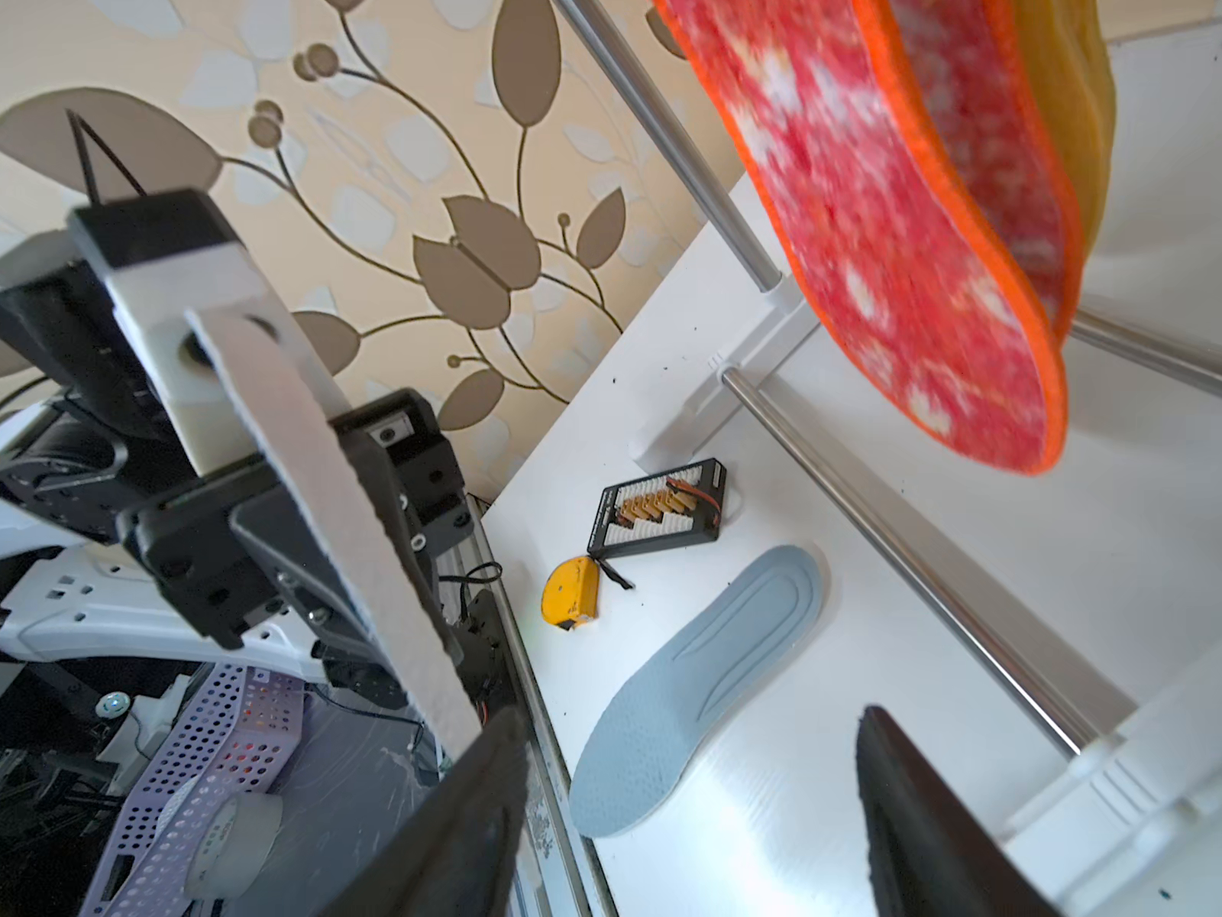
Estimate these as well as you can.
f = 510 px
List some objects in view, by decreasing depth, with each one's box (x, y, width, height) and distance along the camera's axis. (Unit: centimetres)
purple plastic basket: [79, 664, 224, 253]; 66.8 cm
yellow tape measure: [541, 556, 59, 74]; 46.9 cm
gray shoe insole: [571, 546, 252, 292]; 36.9 cm

